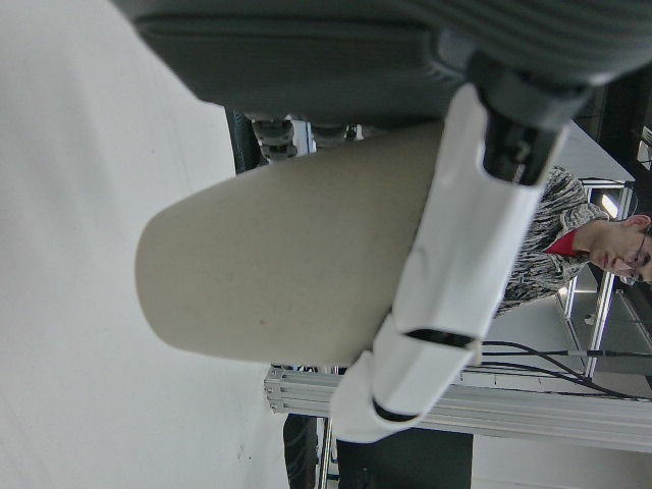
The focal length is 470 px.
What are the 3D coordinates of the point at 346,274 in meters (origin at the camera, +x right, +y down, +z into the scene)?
(0.004, 0.007, 0.108)

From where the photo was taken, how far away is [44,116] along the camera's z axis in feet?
1.018

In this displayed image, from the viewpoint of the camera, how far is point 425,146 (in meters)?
0.108

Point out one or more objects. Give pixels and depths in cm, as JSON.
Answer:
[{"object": "cup", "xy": [284, 265], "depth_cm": 11.4}]

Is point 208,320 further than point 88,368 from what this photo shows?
No

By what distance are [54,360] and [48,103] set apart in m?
0.174

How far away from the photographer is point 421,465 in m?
1.099

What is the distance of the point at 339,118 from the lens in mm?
109

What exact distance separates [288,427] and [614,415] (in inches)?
19.50

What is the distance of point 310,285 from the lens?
0.365ft

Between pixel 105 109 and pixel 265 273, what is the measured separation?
31.6 cm

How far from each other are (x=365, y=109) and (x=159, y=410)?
1.400ft

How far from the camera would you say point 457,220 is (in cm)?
8.2

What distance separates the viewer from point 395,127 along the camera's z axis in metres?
0.118

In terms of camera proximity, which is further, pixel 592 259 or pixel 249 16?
pixel 592 259

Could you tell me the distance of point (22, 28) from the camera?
0.292m

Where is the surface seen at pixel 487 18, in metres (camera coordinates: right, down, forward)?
(0.022, -0.031, 0.065)

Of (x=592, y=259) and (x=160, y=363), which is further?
(x=592, y=259)
